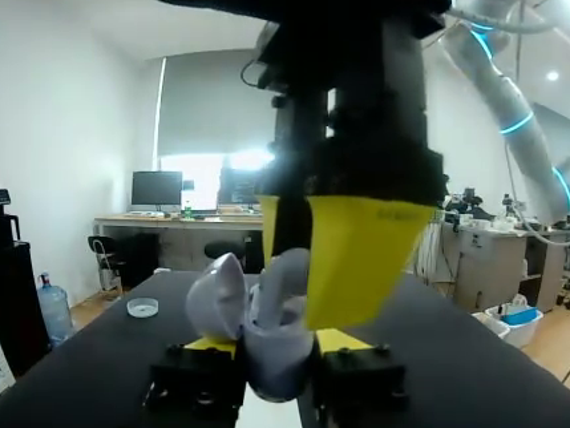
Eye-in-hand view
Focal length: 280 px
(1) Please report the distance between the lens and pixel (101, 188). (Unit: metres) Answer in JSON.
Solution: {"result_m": 2.23}
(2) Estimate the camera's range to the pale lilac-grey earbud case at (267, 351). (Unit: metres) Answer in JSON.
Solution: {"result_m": 0.09}
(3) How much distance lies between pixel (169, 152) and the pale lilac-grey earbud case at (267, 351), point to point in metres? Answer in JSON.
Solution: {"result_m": 3.08}
